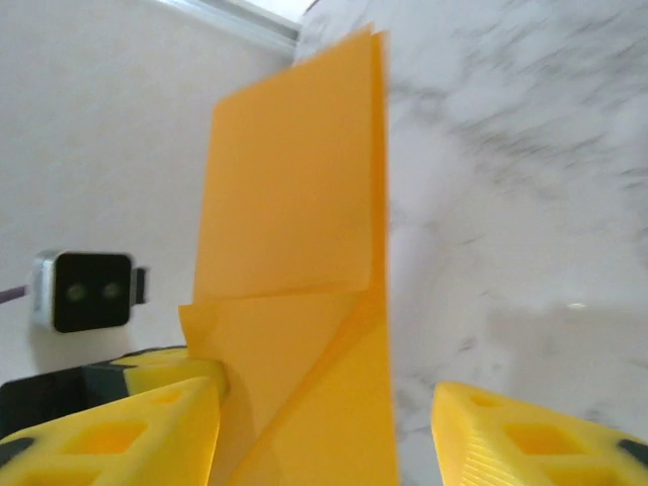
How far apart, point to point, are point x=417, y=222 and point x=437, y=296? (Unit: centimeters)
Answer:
6.7 cm
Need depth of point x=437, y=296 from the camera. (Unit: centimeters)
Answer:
30.3 cm
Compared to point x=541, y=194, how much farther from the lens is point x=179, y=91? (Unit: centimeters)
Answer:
44.1 cm
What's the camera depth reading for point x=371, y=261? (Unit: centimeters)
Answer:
13.2 cm
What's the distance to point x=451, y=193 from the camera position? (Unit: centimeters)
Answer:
30.6 cm
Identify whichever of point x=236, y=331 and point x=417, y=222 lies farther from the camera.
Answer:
point x=417, y=222
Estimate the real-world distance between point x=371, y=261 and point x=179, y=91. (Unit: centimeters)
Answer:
66.6 cm
